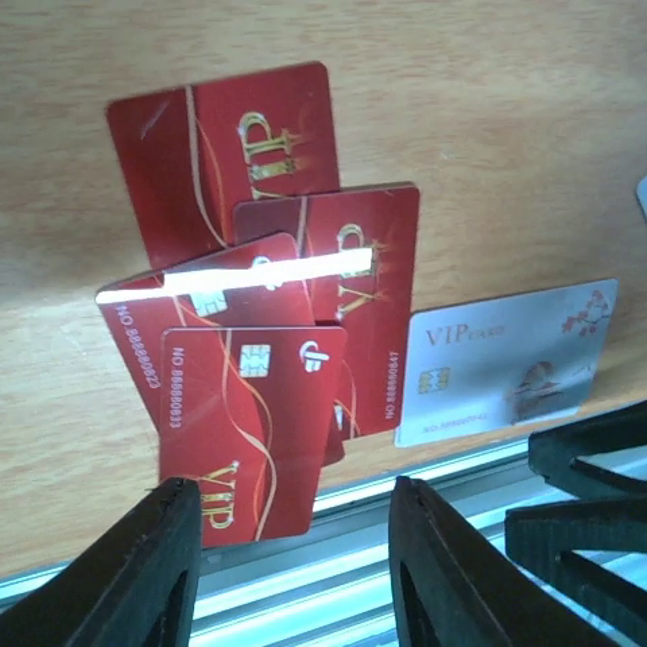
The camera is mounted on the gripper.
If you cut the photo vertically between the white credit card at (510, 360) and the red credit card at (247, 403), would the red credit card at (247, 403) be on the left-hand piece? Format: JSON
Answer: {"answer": "yes"}
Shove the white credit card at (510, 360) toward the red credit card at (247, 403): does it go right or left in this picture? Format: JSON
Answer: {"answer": "left"}
